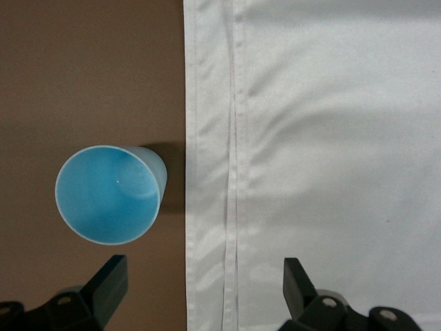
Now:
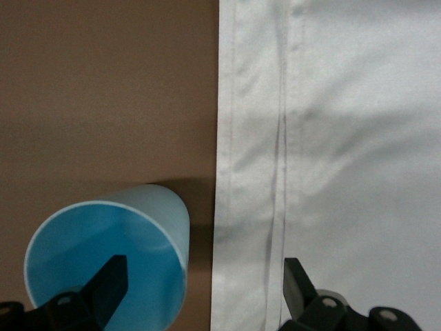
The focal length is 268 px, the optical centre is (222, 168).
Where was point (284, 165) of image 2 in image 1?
[235, 131]
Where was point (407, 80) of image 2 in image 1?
[321, 67]
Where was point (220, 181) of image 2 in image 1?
[189, 143]
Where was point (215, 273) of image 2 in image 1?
[187, 215]
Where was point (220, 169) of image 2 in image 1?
[188, 134]
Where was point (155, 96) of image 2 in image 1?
[139, 80]
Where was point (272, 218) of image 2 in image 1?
[227, 170]
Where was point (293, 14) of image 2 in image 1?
[235, 20]
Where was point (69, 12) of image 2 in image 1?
[73, 18]
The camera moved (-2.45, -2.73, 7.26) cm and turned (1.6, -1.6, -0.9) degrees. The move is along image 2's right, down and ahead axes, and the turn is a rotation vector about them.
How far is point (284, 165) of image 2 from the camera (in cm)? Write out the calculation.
Same point in image 1: (235, 131)
Lens distortion: small
Without the rotation = (235, 131) rotated by (-1.6, 1.6, 0.9) degrees = (243, 139)
Parallax in x = 243 − 284 = -41 px
Pixels from centre = 243 − 222 = 21 px
Depth = (focal length × move right − pixels from centre × move ahead) ÷ parallax = (268 × (-2.45) − 21 × 7.26) ÷ (-41) = (-656.6 − 152.46) ÷ (-41) = -809.06 ÷ (-41) = 19.7 cm
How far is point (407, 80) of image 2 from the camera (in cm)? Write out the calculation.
Same point in image 1: (321, 67)
Lens distortion: small
Without the rotation = (321, 67) rotated by (-1.6, 1.6, 0.9) degrees = (330, 76)
Parallax in x = 330 − 407 = -77 px
Pixels from centre = 330 − 222 = 108 px
Depth = (focal length × move right − pixels from centre × move ahead) ÷ parallax = (268 × (-2.45) − 108 × 7.26) ÷ (-77) = (-656.6 − 784.08) ÷ (-77) = -1440.68 ÷ (-77) = 18.7 cm
